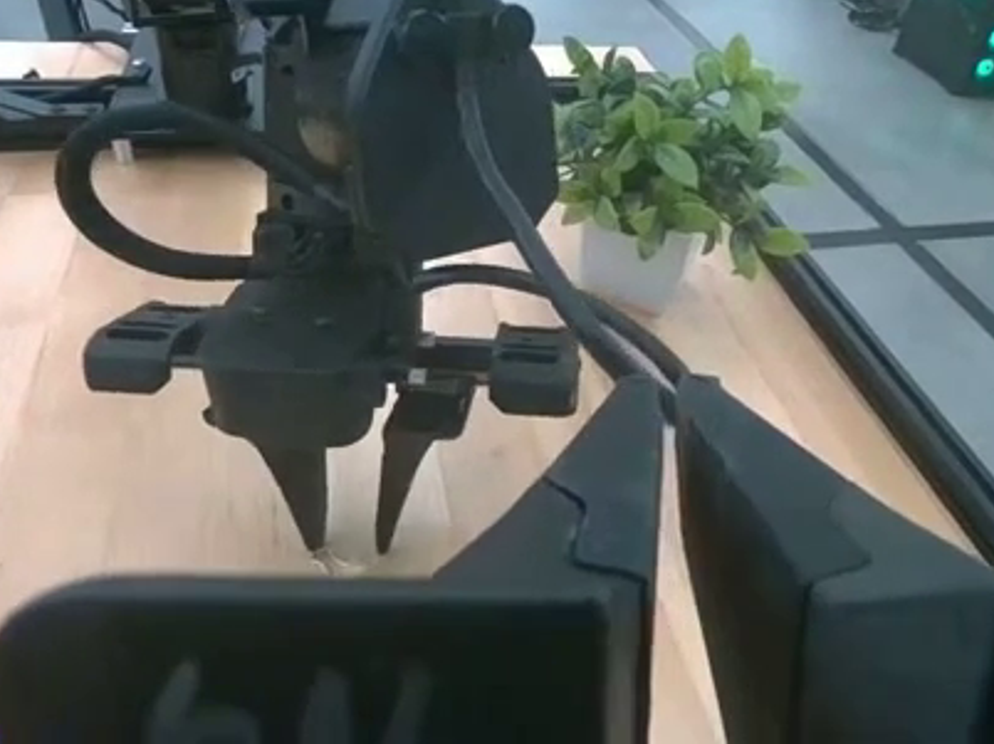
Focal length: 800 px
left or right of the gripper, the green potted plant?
right
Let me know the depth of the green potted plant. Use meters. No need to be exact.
0.39 meters
